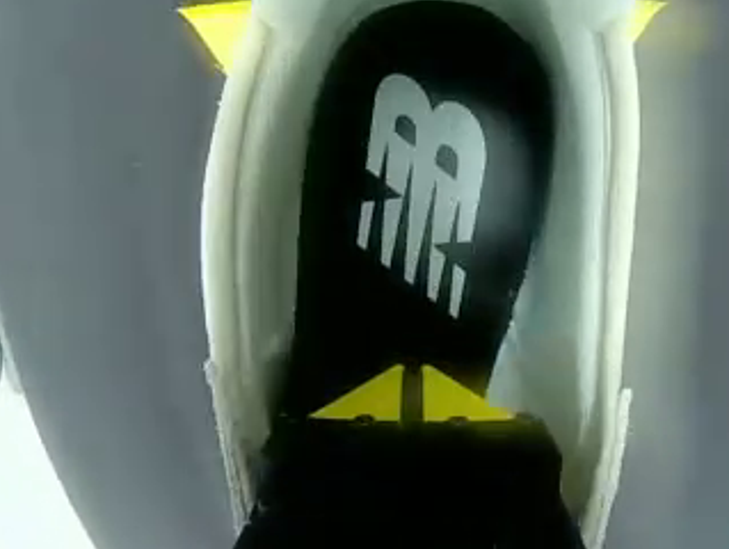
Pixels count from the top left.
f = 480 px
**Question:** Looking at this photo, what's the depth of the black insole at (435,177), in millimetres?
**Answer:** 113 millimetres

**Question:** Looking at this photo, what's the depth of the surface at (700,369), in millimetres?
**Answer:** 169 millimetres

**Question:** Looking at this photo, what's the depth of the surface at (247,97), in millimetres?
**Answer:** 74 millimetres

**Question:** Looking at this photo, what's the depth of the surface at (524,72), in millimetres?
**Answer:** 99 millimetres

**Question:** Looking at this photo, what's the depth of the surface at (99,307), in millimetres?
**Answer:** 185 millimetres

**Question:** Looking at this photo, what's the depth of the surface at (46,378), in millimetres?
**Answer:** 202 millimetres

